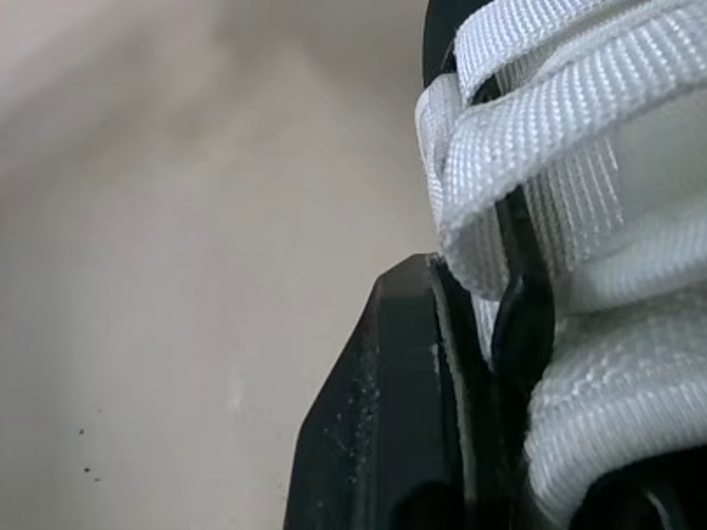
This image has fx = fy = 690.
i need the depth for the spot at (581, 270)
Answer in millimetres.
Answer:
60 mm
The spot at (352, 397) is how far from the camera (millimetres)?
Answer:
64 mm
The spot at (567, 254) and the spot at (88, 312): which one is nearer to the camera?
Answer:
The spot at (567, 254)
Depth of the spot at (468, 151) from the viewer (millimetres)?
Answer:
61 mm
Which of the two, the spot at (18, 154) or the spot at (473, 144), is further from the camera?
Answer:
The spot at (18, 154)
